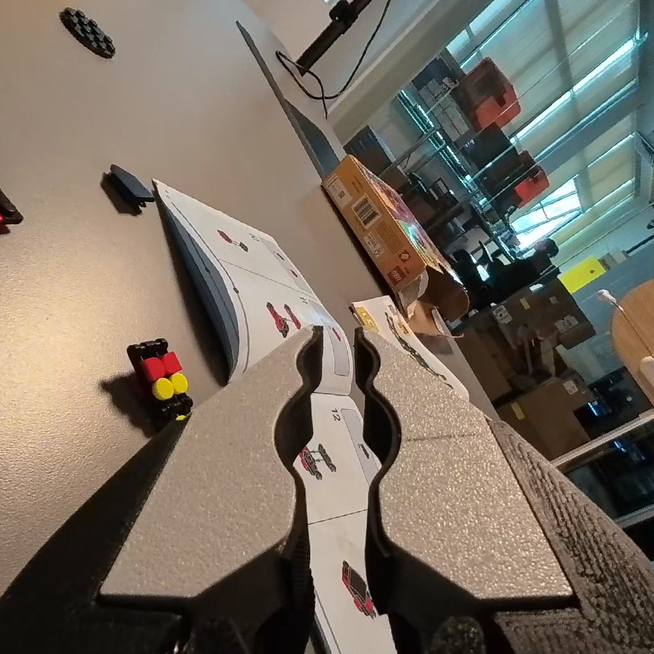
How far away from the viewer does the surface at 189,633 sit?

about 5.9 cm

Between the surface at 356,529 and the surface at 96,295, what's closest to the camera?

the surface at 96,295

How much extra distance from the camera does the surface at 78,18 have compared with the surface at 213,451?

about 22.9 cm

